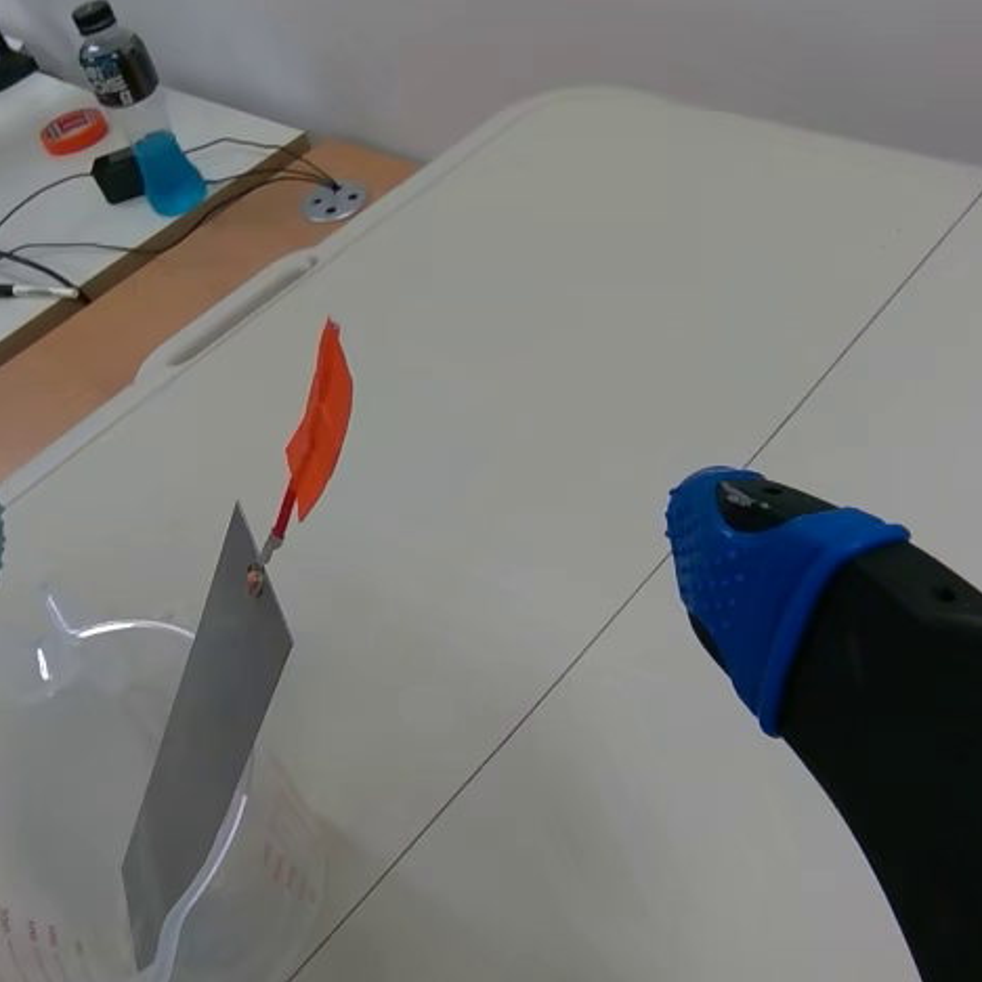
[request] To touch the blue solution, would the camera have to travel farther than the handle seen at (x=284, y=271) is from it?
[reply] Yes
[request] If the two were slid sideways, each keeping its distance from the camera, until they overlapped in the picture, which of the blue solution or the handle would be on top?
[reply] The handle
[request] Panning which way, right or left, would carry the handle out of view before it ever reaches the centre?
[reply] Right
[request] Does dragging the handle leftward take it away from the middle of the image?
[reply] Yes
